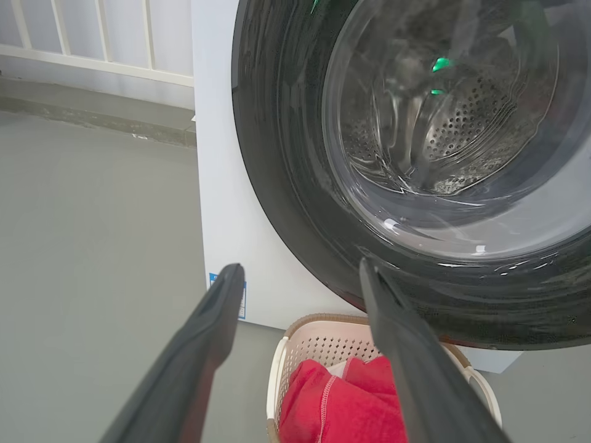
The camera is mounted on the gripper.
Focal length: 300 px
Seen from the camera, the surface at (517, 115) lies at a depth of 330mm.
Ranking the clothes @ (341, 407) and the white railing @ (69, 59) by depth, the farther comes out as the white railing.
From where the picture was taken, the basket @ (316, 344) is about 463mm away.
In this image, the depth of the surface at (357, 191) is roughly 389mm.
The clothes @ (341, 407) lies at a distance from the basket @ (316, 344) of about 127mm.
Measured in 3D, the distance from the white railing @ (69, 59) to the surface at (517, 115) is 1373mm.
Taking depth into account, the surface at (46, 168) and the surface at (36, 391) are 729mm apart.
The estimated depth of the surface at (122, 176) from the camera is 937mm.
